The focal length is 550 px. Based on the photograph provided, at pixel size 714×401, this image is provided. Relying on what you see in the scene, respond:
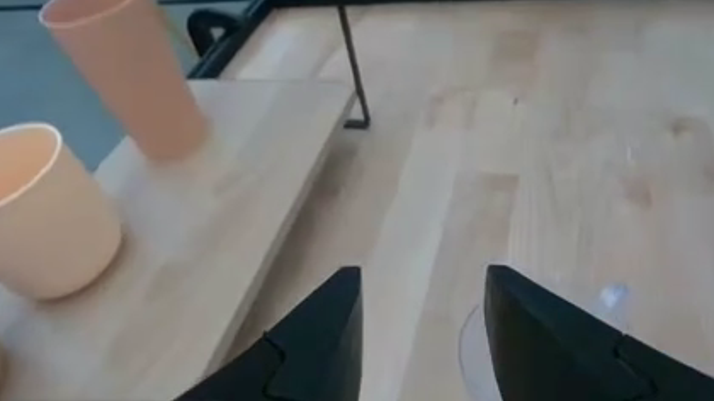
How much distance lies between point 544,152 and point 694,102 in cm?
13.3

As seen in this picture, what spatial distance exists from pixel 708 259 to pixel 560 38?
28.5cm

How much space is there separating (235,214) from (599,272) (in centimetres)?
24.9

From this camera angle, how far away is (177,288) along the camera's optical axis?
1.172 ft

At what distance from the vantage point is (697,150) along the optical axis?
15.80 inches

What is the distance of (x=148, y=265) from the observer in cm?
37.7

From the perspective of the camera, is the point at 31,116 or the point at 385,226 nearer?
the point at 385,226

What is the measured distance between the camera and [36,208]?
12.41 inches

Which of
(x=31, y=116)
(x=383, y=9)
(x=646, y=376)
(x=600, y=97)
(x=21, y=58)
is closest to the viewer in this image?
(x=646, y=376)

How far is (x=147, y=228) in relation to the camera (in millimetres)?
403

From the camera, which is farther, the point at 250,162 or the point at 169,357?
the point at 250,162

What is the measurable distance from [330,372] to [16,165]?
1.197 ft

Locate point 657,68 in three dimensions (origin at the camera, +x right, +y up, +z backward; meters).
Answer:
(0.267, 0.117, -0.478)

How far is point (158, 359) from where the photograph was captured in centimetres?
32.2

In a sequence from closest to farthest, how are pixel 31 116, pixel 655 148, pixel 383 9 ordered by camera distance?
1. pixel 655 148
2. pixel 383 9
3. pixel 31 116

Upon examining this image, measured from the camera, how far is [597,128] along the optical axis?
17.42 inches

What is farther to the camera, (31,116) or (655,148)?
(31,116)

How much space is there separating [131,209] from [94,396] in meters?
0.151

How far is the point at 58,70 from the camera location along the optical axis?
8.977ft

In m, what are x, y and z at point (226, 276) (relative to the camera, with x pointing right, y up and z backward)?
(-0.083, -0.049, -0.356)

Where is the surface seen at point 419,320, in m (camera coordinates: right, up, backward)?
(0.040, -0.077, -0.354)

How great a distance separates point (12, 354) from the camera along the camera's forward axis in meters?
0.348
